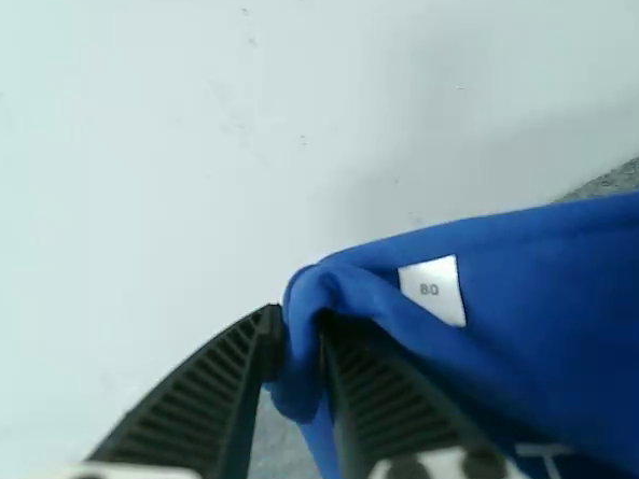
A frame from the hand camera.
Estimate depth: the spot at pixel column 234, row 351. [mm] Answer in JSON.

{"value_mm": 111}

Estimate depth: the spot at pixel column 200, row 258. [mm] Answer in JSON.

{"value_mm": 272}

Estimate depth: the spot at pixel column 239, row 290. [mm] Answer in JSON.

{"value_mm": 293}

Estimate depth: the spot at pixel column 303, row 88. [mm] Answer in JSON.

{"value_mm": 227}

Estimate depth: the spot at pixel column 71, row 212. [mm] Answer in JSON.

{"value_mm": 238}

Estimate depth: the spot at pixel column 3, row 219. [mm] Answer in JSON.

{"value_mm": 232}

